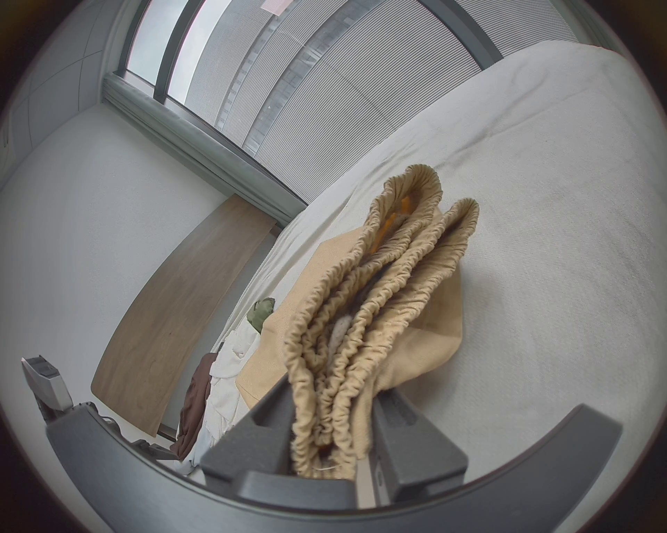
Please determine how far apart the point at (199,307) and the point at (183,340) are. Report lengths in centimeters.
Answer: 19.0 centimeters.
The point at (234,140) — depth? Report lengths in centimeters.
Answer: 98.9 centimeters.
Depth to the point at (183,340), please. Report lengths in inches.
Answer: 26.8 inches.
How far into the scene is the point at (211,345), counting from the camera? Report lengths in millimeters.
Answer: 768 millimeters.
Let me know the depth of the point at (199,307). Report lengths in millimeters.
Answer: 791 millimeters.
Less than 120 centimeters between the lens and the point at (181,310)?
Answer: Yes.
